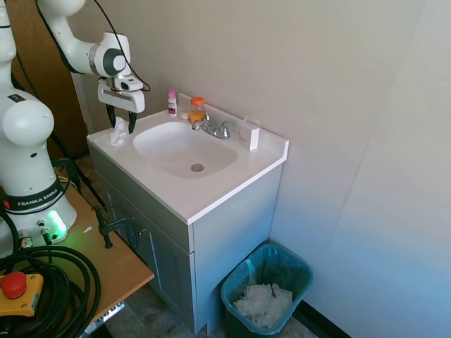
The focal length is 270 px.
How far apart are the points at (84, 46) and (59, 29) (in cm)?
8.1
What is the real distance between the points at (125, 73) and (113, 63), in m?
0.104
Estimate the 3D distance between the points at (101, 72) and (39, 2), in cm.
22.1
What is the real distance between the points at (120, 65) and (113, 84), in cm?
9.5
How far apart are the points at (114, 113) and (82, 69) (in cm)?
23.3
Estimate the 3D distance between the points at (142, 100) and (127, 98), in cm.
5.2
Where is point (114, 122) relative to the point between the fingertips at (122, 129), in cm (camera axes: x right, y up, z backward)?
-3.5, 2.6, -0.3
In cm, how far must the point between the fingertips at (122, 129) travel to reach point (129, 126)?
5.4
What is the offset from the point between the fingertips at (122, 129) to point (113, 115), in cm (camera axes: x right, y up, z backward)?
-3.2, 5.1, 1.2
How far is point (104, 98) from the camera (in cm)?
104.1
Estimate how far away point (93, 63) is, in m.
0.841
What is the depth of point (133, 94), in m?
0.962
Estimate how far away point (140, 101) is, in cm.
99.0
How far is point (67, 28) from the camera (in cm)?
80.0
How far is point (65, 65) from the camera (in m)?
0.865
